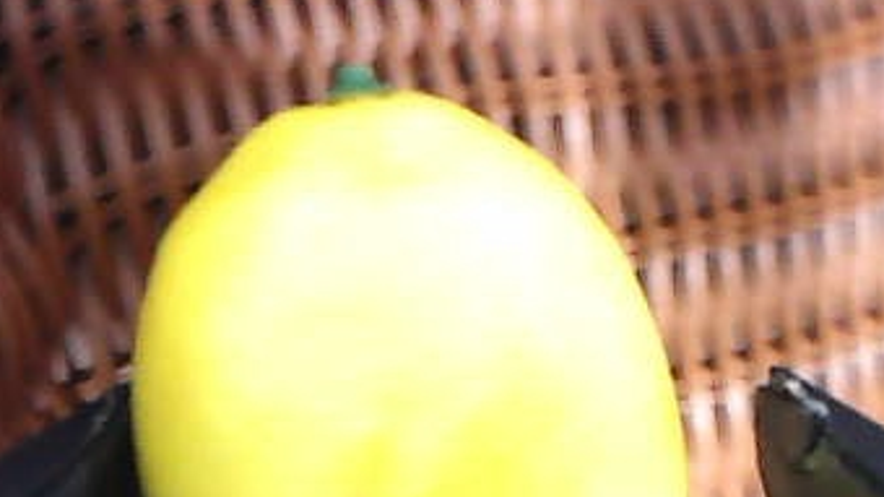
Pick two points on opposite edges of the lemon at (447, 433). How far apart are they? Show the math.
Actual size ≈ 5.3 cm
Endpoints: (136, 433), (682, 433)
Apparent size = 682 - 136 = 546 px
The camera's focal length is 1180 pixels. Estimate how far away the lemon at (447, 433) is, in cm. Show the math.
Distance = focal length * actual size / apparent size = 1180 * 5.3 / 546 = 11.5 cm
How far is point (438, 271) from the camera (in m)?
0.11
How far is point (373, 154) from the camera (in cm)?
11.6
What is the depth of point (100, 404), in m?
0.12
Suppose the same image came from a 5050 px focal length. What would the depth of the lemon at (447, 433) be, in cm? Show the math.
Distance = focal length * actual size / apparent size = 5050 * 5.3 / 546 = 49.0 cm
